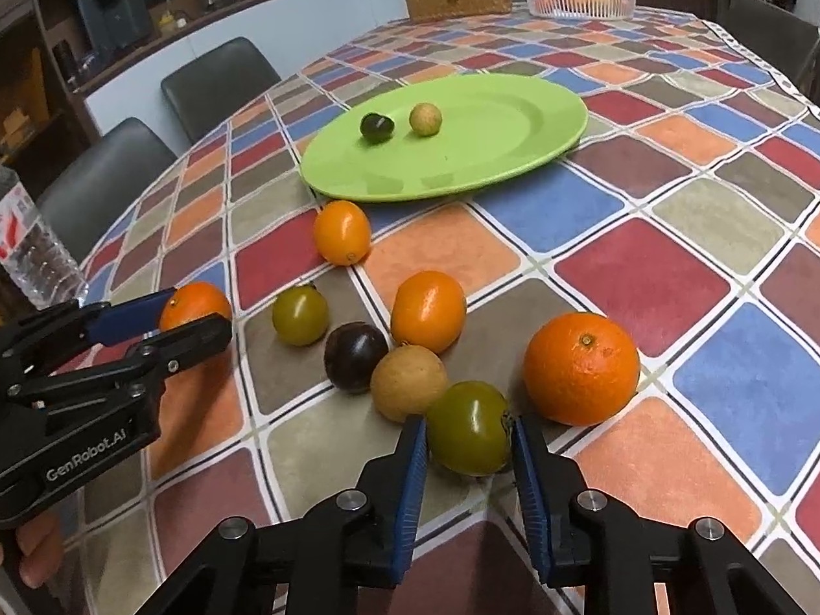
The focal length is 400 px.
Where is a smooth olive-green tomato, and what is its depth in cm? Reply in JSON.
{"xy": [469, 421], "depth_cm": 11.2}
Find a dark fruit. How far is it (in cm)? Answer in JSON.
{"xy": [354, 348], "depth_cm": 14.9}
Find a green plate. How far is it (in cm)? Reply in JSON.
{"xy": [505, 126], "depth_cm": 28.4}
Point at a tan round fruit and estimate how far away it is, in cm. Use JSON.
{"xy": [408, 380], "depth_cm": 13.2}
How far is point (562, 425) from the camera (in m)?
0.138
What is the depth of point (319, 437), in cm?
14.9
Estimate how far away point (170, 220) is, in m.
0.318
